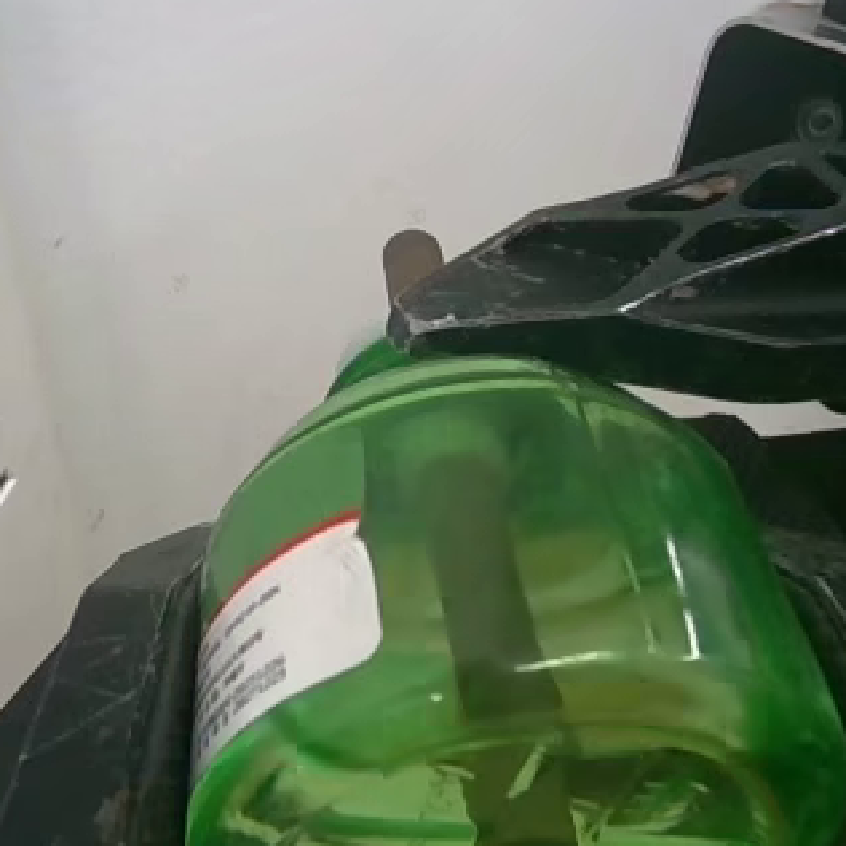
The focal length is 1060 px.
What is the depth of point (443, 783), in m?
0.06
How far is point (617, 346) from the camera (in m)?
0.08
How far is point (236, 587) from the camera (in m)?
0.07
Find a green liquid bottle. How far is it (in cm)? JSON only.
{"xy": [518, 737], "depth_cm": 5.9}
